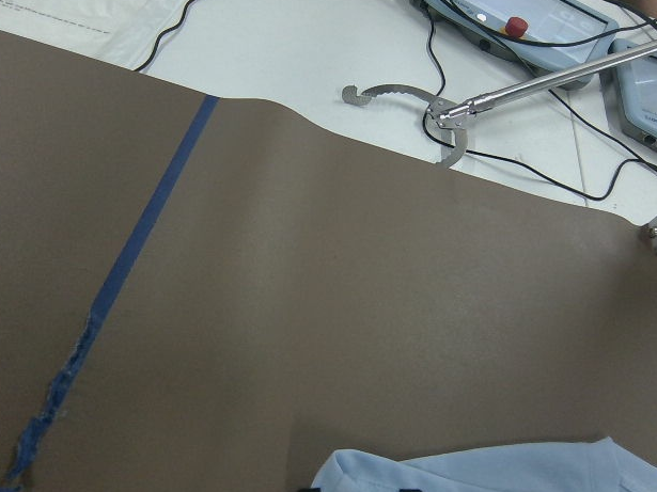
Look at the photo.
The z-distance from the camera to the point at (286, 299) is 30 cm.
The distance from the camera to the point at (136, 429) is 24 cm.
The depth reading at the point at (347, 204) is 36 cm.
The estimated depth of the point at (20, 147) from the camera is 32 cm.
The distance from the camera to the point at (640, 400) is 32 cm.
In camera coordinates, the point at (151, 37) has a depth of 57 cm.
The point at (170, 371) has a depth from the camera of 26 cm.
